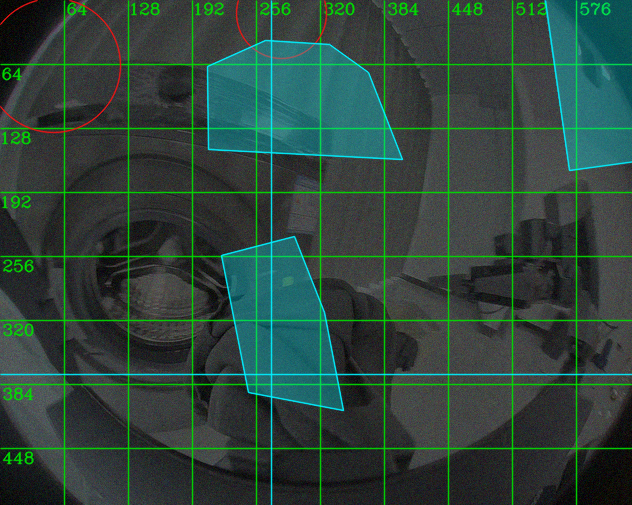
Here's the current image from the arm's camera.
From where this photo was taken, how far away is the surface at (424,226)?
2.14 meters
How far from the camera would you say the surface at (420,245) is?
2.20 meters
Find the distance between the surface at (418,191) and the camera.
1.96 meters
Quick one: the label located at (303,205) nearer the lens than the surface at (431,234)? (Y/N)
Y
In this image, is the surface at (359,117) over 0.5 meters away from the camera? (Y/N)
Y
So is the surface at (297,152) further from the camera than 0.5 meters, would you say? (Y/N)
N
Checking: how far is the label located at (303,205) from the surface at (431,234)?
2.40 meters
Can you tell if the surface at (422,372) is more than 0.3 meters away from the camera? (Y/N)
Y
